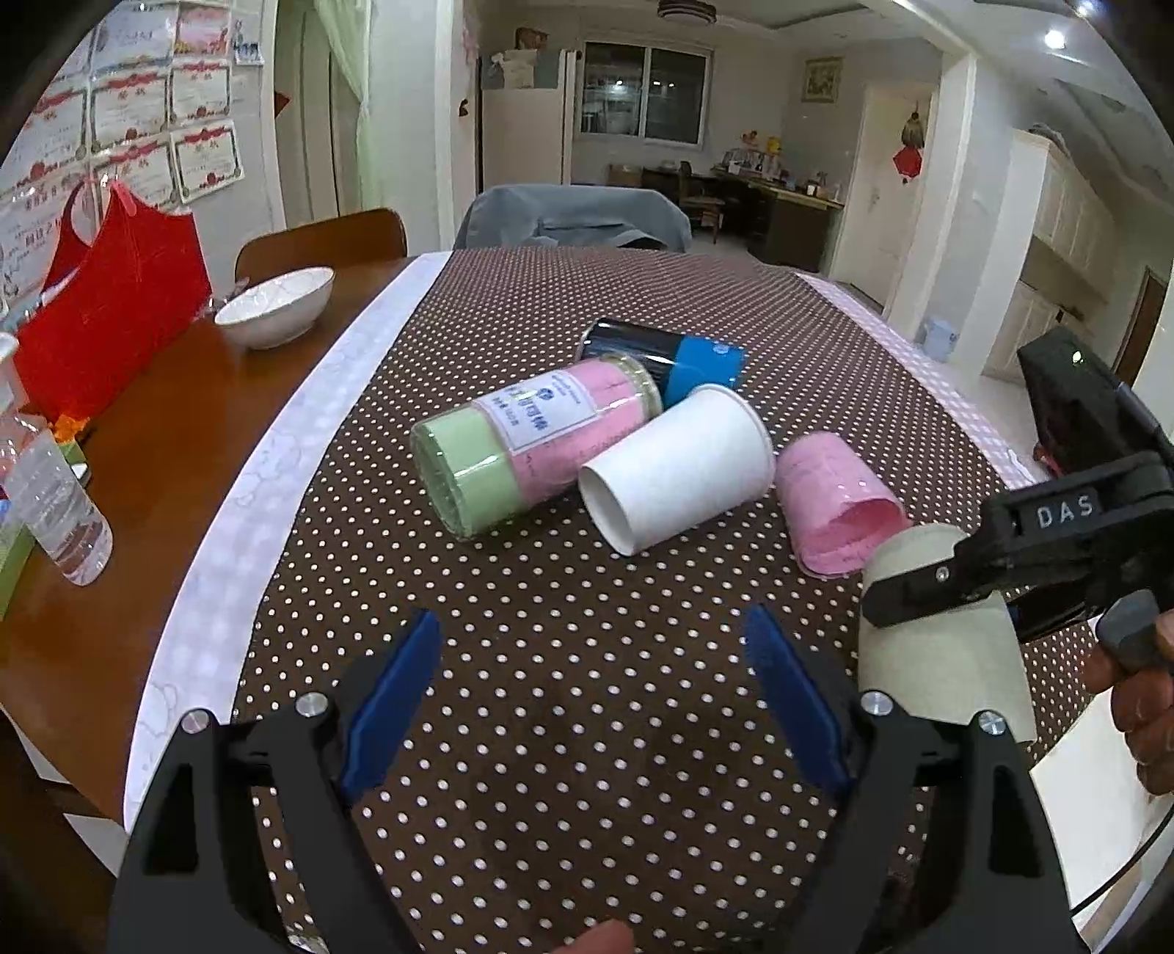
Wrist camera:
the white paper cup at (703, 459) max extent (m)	0.104
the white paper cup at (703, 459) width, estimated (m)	0.058
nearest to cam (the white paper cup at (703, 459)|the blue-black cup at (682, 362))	white paper cup
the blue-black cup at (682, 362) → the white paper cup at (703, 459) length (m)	0.092
